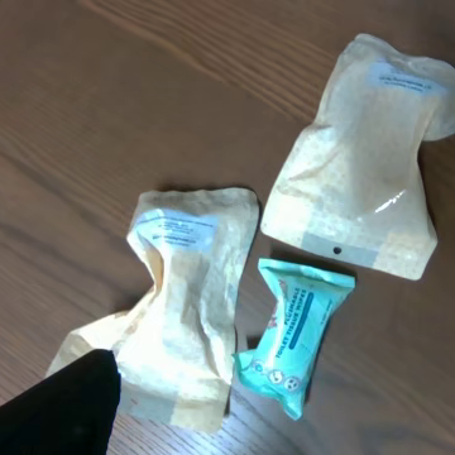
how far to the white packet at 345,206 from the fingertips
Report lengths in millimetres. About 280 millimetres straight-line.
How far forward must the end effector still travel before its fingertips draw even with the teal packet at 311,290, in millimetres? 221 millimetres ahead.
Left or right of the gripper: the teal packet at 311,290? Should be right.
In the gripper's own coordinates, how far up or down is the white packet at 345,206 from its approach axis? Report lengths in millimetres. The gripper should go 70 millimetres down.
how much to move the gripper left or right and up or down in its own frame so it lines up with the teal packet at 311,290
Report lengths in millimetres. Go 39 millimetres right and 129 millimetres down.
